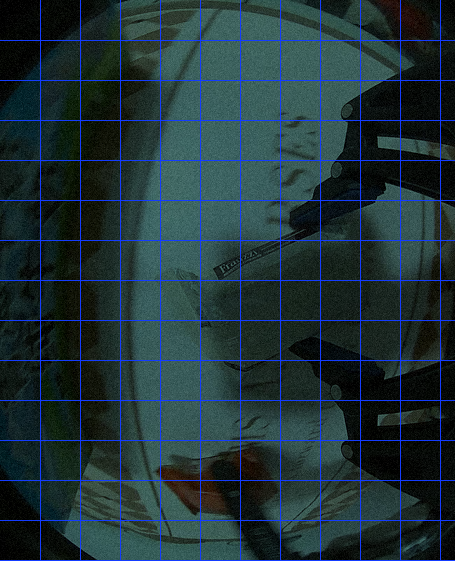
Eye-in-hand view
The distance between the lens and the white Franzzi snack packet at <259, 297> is 9.3 cm.
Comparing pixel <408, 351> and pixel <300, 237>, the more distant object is pixel <408, 351>.
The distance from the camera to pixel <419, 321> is 13.4 cm.
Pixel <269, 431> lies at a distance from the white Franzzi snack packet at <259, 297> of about 10.7 cm.
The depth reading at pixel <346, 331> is 12.3 cm.
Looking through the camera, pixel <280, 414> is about 12.5 cm away.
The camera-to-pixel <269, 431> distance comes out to 12.7 cm.
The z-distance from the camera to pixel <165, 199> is 10.0 cm.
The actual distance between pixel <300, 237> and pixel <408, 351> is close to 14.8 cm.
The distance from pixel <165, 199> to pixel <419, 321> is 21.1 cm.
